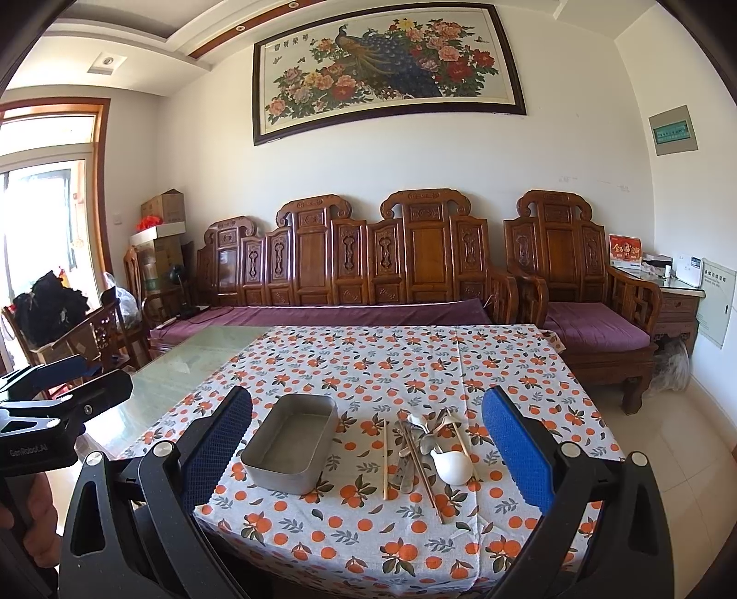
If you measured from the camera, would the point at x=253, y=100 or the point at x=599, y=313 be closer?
The point at x=599, y=313

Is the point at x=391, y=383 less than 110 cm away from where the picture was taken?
Yes

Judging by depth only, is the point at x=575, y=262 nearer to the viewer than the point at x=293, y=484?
No

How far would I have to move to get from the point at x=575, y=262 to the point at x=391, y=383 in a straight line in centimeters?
140.6 cm

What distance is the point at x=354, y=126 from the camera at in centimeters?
149.5 cm

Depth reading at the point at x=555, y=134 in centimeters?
119.7 cm

